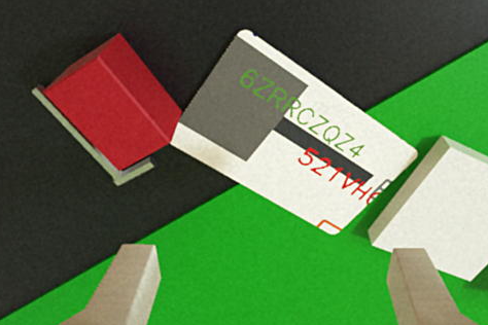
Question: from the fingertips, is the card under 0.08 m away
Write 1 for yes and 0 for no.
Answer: 1

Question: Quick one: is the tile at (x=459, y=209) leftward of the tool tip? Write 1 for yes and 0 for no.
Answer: 0

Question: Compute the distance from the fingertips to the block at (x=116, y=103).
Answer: approximately 0.070 m

